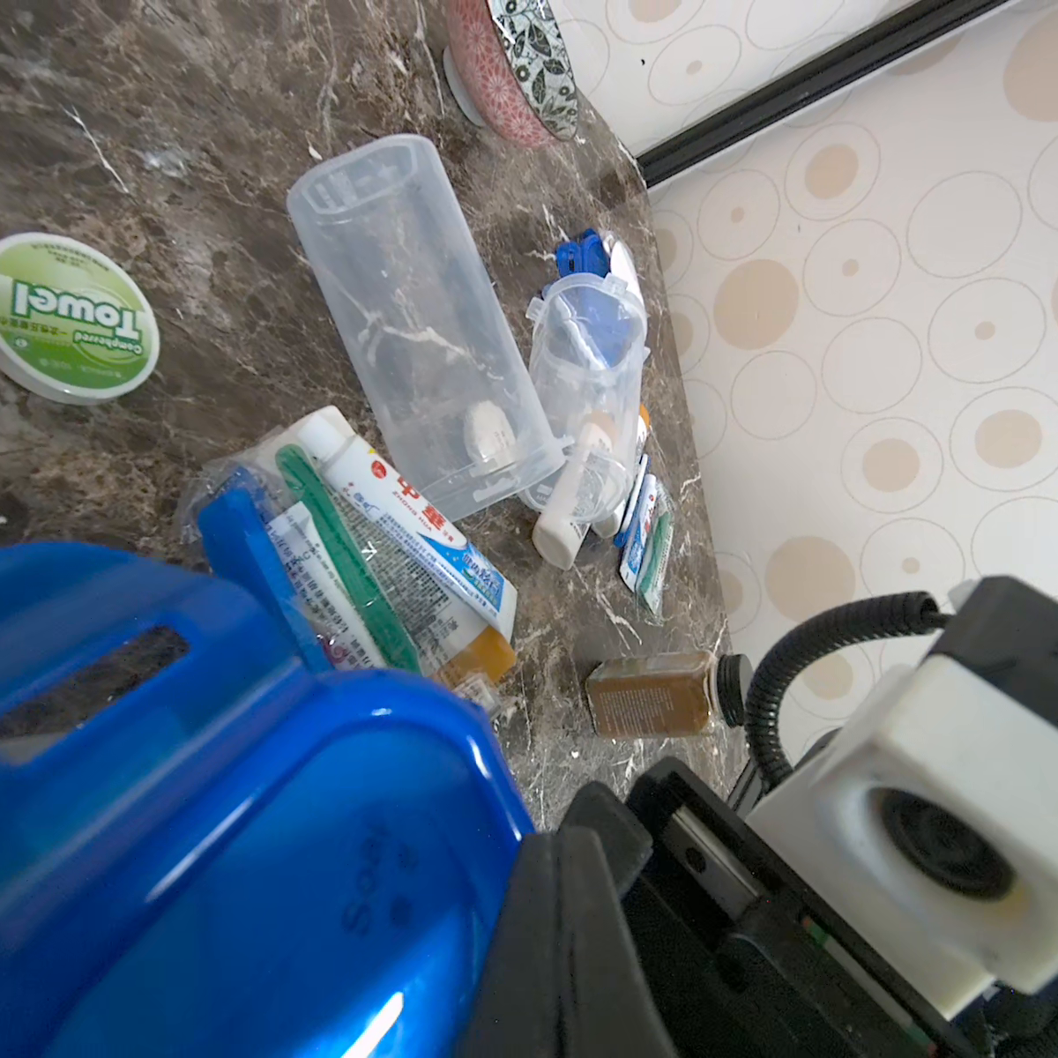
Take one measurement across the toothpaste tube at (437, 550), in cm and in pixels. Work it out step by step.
True size ≈ 10.5 cm
Endpoints: (305, 419), (512, 625)
Apparent size = √((512 − 305)² + (625 − 419)²) = 292 px
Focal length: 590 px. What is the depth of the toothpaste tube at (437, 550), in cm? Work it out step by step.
Depth = focal length × true size ÷ apparent size = 590 × 10.5 ÷ 292 = 21.2 cm
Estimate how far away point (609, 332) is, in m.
0.40
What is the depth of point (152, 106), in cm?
21.9
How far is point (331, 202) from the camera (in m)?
0.24
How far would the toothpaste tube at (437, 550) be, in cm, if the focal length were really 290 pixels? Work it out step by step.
Depth = focal length × true size ÷ apparent size = 290 × 10.5 ÷ 292 = 10.4 cm
